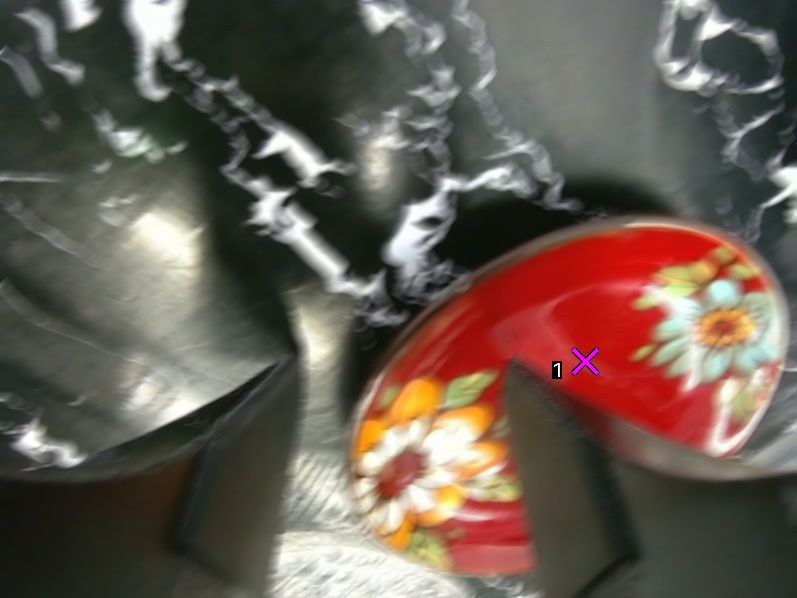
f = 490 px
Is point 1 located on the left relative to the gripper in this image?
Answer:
No
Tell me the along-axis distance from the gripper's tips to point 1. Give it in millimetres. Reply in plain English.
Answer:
Roughly 12 mm.
